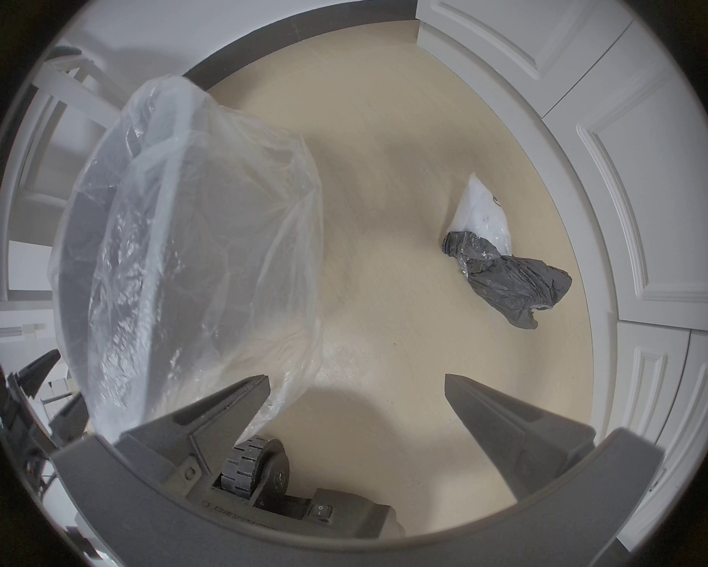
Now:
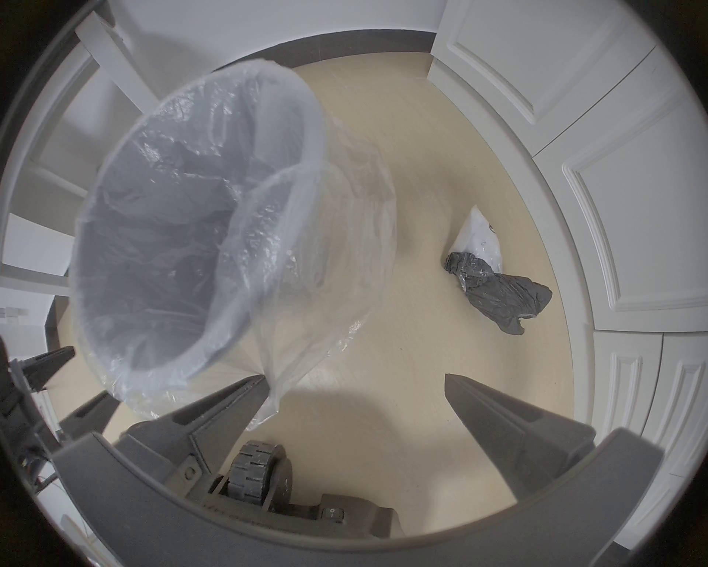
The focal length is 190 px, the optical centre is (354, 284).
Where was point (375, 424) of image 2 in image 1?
[369, 422]
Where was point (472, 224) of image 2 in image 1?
[470, 197]
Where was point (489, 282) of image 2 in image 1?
[494, 267]
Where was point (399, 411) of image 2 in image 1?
[395, 409]
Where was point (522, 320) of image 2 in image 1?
[535, 312]
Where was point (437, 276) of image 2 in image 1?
[435, 260]
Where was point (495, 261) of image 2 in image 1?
[502, 241]
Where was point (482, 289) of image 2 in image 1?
[486, 275]
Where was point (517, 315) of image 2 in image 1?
[529, 306]
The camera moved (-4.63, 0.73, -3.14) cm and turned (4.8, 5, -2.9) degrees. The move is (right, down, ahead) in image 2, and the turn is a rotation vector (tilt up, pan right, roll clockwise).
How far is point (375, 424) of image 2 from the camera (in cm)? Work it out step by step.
Same point in image 1: (369, 422)
Lens distortion: too large to triangulate
Depth ≈ 28.7 cm
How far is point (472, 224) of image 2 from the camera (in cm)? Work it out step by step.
Same point in image 1: (470, 197)
Lens distortion: too large to triangulate
Depth ≈ 25.0 cm
